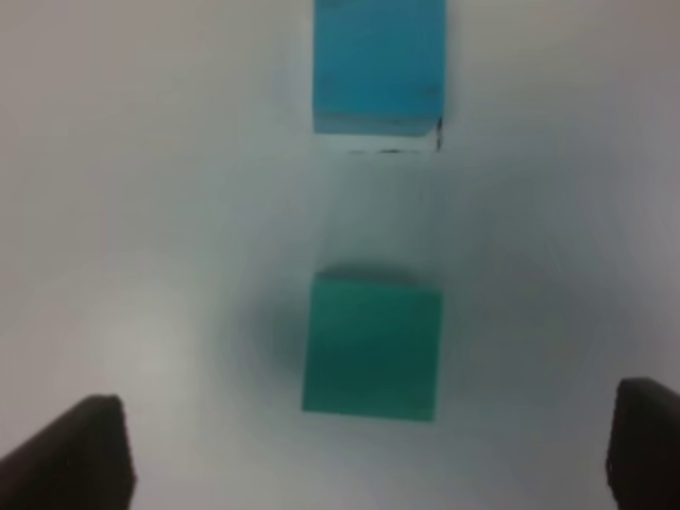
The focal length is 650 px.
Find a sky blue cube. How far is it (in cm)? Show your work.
Position in the image: (379, 64)
Opposite edges: (313, 67), (444, 67)
Size in pixels = 444 - 313 = 131 px
Actual size ≈ 4.0 cm
Depth = focal length * actual size / size in pixels = 650 * 4.0 / 131 = 19.8 cm
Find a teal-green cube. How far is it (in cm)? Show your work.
Position in the image: (372, 349)
Opposite edges: (309, 340), (439, 351)
Size in pixels = sqrt((439 - 309)^2 + (351 - 340)^2) = 130 px
Actual size ≈ 4.0 cm
Depth = focal length * actual size / size in pixels = 650 * 4.0 / 130 = 20.0 cm
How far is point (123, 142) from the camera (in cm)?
23.0
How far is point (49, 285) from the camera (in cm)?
22.6
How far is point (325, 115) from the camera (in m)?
0.201
